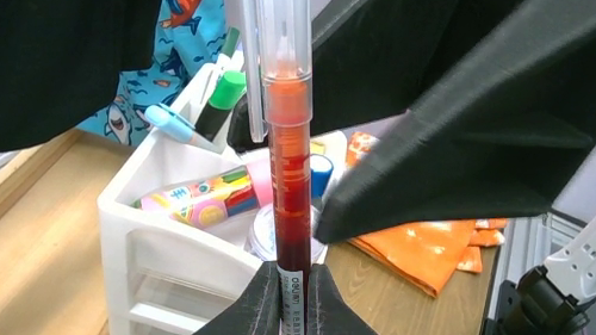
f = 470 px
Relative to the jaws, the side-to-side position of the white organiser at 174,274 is 0.106 meters left.
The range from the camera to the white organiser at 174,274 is 0.369 meters.
